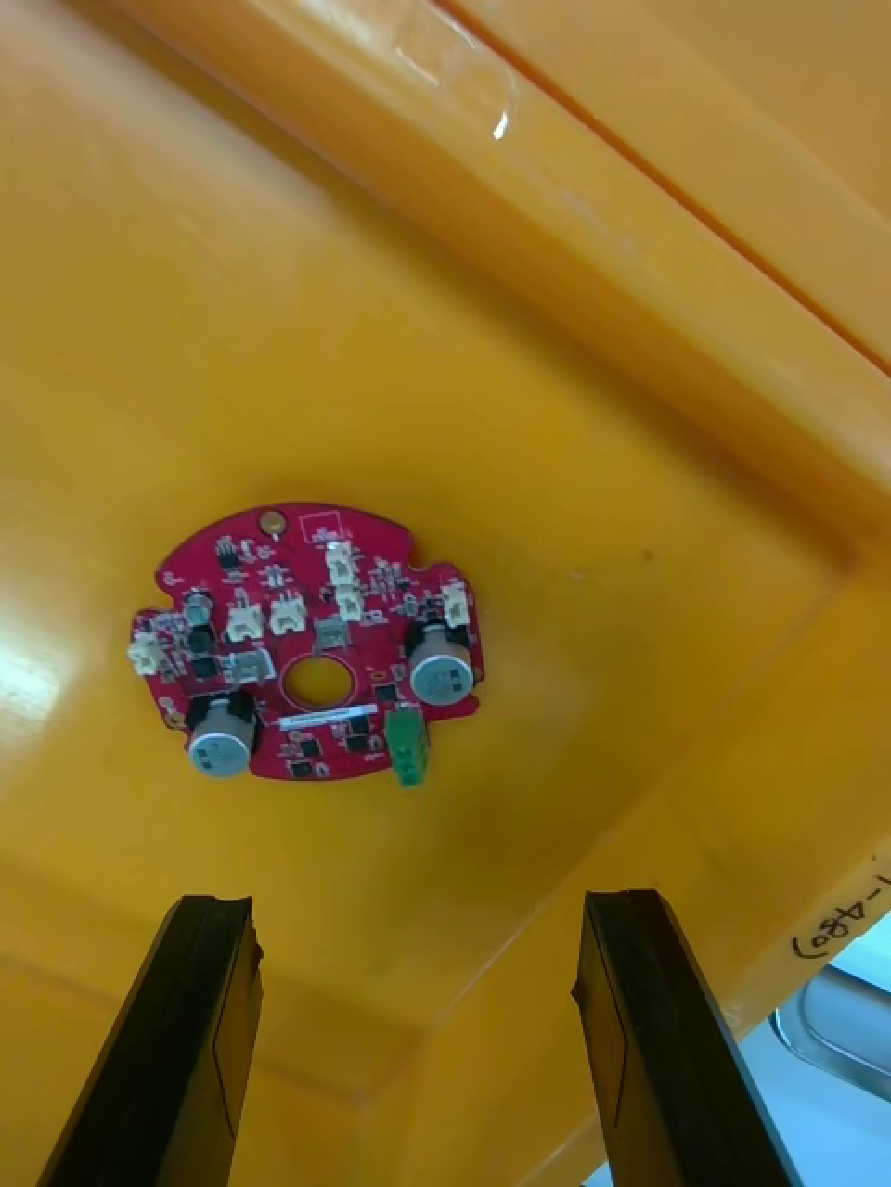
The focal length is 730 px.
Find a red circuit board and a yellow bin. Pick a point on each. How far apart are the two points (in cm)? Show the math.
Red circuit board: pixel (242, 562), depth ≈ 18.1 cm
Yellow bin: pixel (570, 410), depth ≈ 18.4 cm
Offset in the image plane ≈ 9.1 cm
Depth offset = 18.4 - 18.1 = 0.3 cm
Total distance = sqrt(offset in the image plane^2 + depth offset^2) = sqrt(9.1^2 + 0.3^2) = 9.1 cm
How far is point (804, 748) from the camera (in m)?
0.19
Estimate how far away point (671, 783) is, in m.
0.22
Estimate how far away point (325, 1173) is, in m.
0.26
